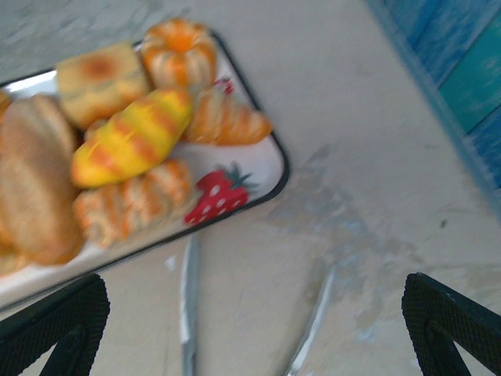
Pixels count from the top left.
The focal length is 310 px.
tool tip to the strawberry-print tray located at (262, 168), distance please
Give it in millimetres. Format: JSON
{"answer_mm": 248}
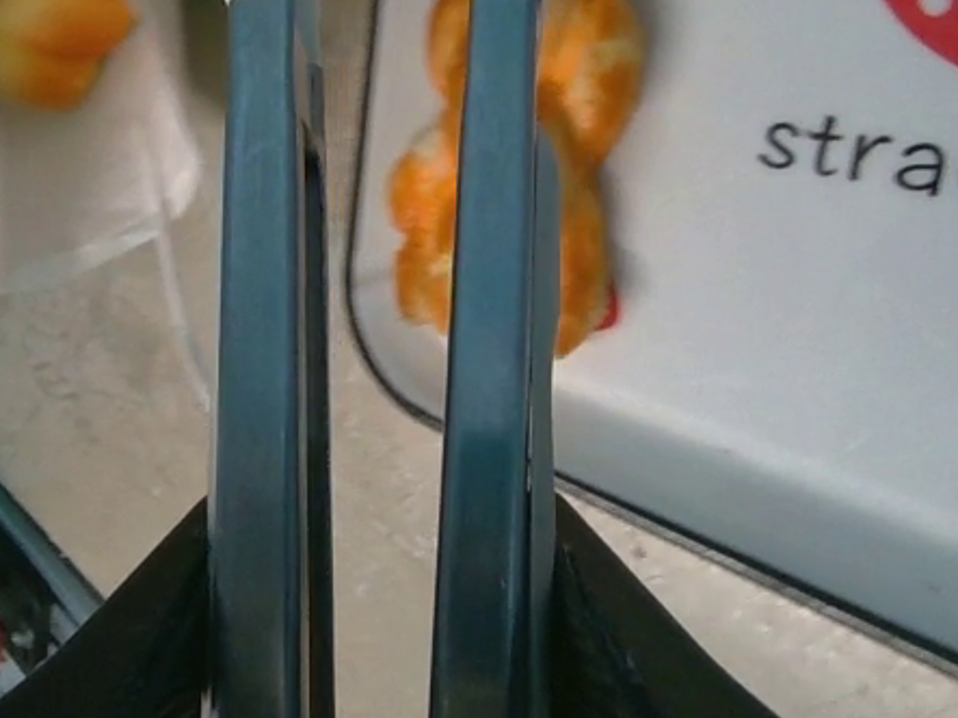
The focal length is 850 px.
tool tip to the tray located at (803, 360), distance please
Give it in millimetres. Format: JSON
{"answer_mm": 152}
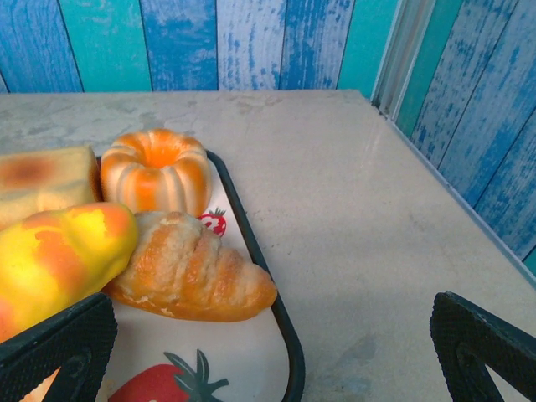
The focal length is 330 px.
tool tip to the tray located at (292, 352), distance please
Give it in millimetres. Format: JSON
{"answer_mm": 112}
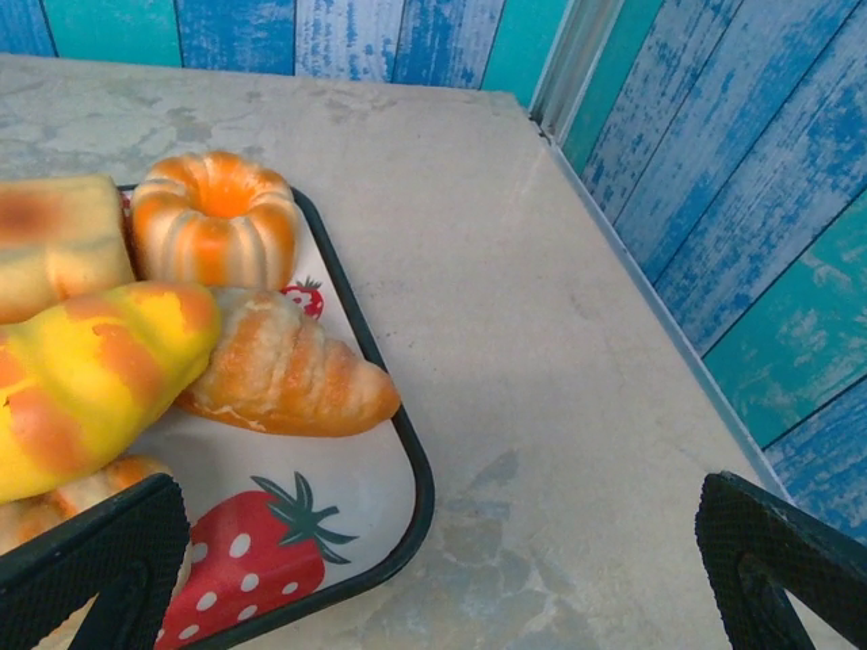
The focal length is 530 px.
tool tip to the croissant located at (287, 375), distance please
Give it in millimetres. Format: JSON
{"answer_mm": 143}
